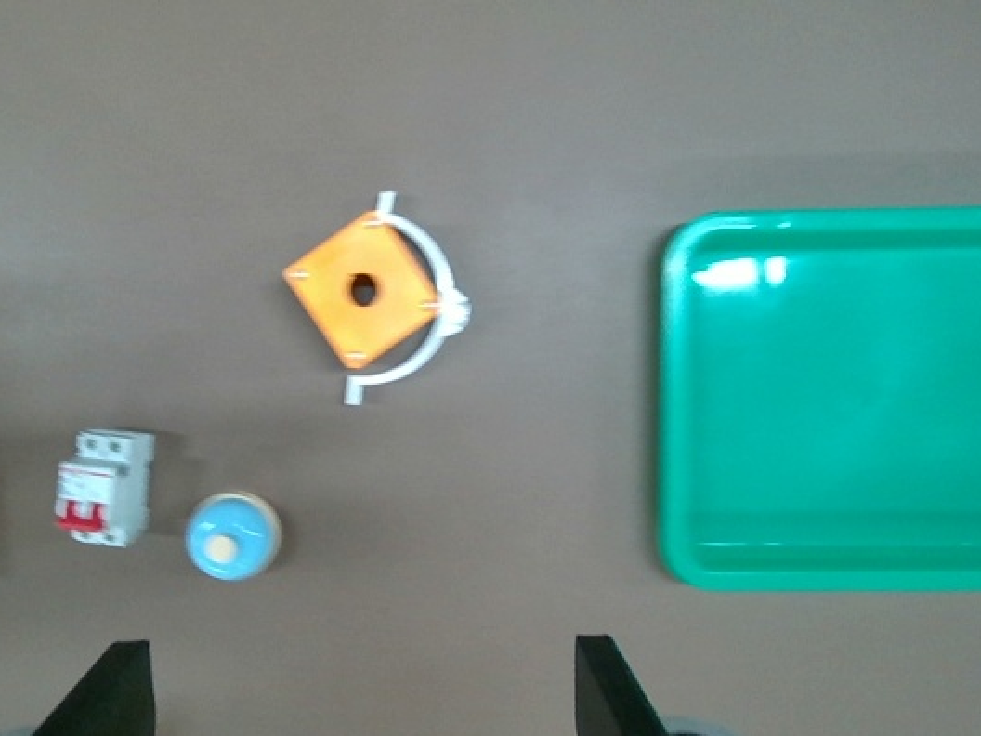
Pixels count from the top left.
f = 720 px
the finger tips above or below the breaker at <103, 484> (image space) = below
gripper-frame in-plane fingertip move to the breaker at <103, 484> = left 191 millimetres; down 39 millimetres
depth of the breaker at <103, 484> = 476 millimetres
